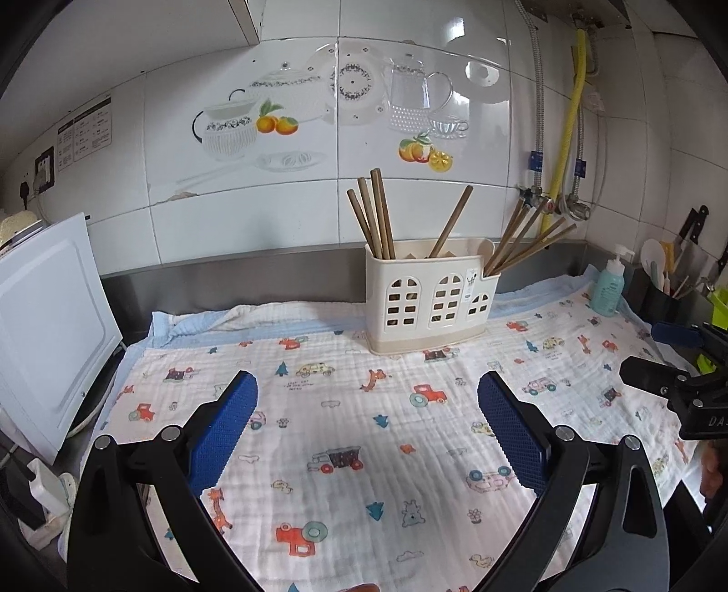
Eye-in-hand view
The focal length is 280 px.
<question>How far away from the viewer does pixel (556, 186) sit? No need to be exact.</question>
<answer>47 cm</answer>
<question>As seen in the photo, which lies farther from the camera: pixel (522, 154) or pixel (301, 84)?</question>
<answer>pixel (522, 154)</answer>
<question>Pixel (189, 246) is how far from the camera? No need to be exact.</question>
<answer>40 cm</answer>
